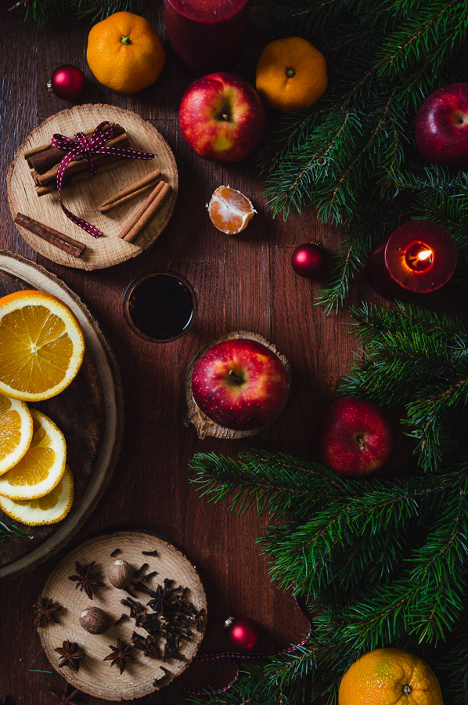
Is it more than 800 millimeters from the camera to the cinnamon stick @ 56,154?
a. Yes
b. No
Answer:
b.
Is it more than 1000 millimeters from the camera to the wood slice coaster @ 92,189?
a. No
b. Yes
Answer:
a.
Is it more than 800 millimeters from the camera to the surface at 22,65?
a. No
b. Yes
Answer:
a.
